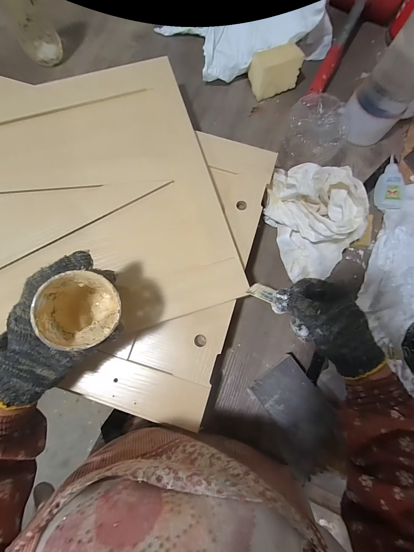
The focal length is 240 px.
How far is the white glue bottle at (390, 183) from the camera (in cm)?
38.8
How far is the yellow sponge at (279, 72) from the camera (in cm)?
41.2
